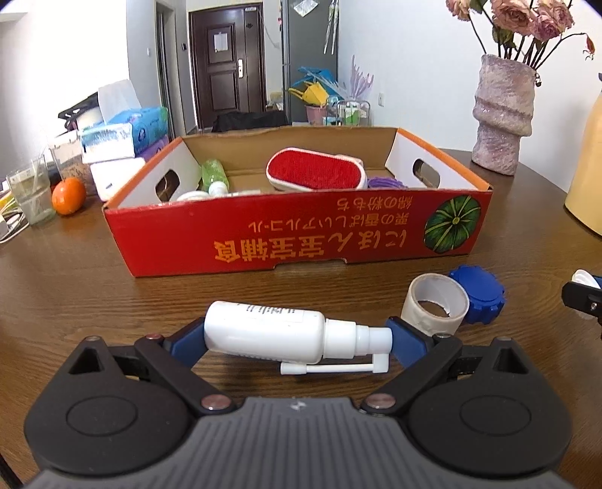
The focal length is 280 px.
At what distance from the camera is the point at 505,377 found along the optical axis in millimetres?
58

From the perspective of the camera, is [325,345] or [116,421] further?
[325,345]

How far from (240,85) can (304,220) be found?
4.608 metres

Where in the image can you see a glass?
(32, 192)

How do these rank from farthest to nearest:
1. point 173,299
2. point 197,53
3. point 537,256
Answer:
point 197,53
point 537,256
point 173,299

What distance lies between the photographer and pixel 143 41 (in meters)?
1.941

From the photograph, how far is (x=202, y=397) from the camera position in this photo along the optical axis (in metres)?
0.061

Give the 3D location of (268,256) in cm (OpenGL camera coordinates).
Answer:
(-2.5, -0.4, -22.0)

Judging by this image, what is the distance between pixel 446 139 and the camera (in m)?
1.022

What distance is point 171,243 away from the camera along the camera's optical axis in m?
0.202

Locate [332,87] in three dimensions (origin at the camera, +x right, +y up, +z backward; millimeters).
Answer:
(260, 1314, -1981)

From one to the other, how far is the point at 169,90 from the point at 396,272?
156.77 inches

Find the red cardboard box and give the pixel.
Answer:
[301, 241]

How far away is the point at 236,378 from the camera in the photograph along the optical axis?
153 millimetres

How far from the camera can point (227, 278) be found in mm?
224

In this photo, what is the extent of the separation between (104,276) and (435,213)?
0.306m

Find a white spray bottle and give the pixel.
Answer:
(263,331)

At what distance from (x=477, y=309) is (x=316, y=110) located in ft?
8.414

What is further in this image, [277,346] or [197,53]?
[197,53]

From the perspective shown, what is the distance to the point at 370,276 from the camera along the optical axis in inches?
8.80
